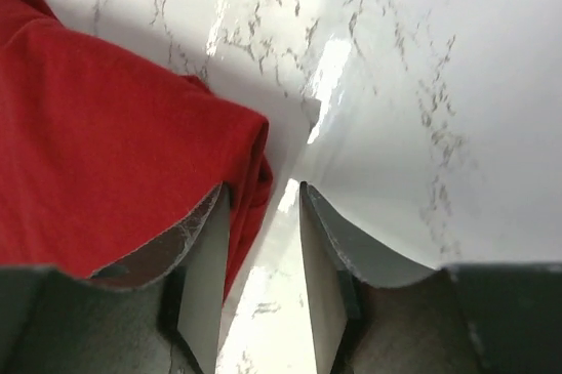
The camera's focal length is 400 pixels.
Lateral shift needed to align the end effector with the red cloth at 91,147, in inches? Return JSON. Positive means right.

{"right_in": -3.1}

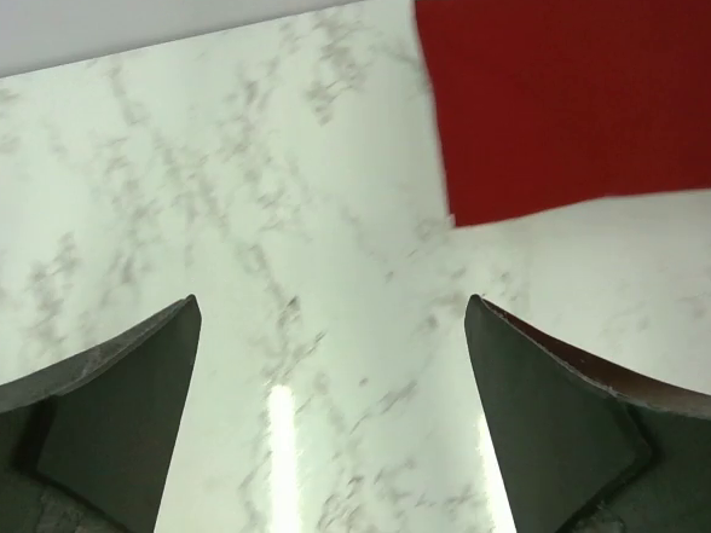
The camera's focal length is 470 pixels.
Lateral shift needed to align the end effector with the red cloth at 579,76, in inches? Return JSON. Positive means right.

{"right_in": 8.3}

